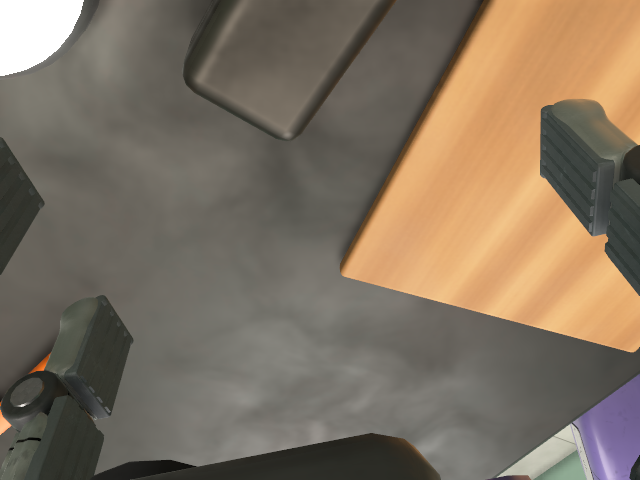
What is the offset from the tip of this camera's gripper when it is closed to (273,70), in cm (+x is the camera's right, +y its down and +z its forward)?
(-1.1, -4.7, 4.1)

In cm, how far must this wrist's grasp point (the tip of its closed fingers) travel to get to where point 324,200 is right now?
12.4

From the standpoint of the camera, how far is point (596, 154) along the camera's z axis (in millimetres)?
122

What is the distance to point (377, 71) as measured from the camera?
0.785 ft

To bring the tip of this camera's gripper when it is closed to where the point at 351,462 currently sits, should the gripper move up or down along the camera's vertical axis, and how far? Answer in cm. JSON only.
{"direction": "down", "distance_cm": 2.1}

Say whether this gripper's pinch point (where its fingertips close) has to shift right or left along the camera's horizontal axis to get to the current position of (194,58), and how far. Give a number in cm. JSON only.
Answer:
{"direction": "left", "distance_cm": 3.7}

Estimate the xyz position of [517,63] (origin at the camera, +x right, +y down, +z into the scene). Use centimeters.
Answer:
(8.0, -7.2, 23.1)

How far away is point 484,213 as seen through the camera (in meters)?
0.276

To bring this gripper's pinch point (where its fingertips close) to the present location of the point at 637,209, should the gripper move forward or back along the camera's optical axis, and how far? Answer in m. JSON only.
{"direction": "back", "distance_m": 0.047}

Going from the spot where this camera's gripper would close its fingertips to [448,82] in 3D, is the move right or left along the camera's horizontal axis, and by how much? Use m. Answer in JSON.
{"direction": "right", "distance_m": 0.058}

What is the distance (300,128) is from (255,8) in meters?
0.046

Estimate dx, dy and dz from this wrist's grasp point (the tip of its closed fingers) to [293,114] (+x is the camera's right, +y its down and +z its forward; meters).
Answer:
(-0.004, -0.034, 0.052)

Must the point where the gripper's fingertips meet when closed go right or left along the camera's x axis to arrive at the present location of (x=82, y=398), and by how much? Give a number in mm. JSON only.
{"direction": "left", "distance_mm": 58}

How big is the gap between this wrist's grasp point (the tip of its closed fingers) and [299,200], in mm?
123

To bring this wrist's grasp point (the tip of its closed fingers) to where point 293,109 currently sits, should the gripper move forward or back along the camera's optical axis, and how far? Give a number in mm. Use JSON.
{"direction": "forward", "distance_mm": 50}

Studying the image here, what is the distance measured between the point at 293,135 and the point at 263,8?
1.85 inches

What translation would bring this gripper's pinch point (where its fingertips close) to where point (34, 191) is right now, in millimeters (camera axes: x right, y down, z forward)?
(-67, -1, -10)

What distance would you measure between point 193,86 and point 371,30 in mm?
64

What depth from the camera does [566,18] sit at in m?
0.221

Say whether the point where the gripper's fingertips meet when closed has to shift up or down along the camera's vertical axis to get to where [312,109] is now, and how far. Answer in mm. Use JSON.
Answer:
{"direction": "up", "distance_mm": 36}
